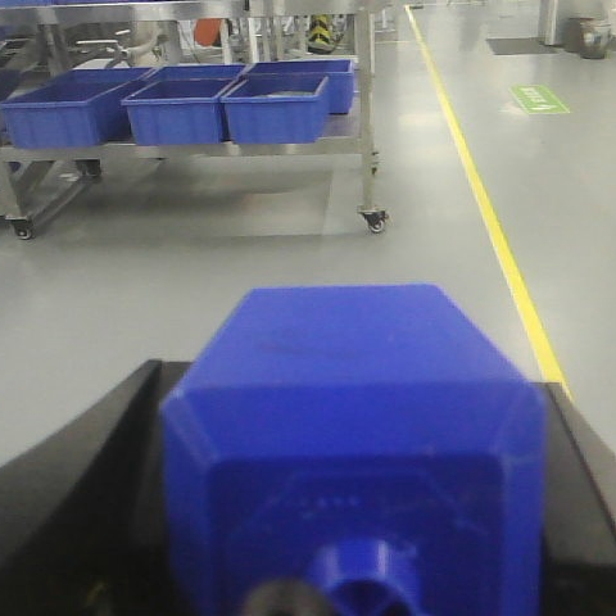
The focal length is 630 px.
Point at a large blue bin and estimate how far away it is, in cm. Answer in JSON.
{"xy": [356, 454], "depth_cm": 6.9}
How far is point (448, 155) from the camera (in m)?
3.100
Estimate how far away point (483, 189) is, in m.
2.733
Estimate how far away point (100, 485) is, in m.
0.081
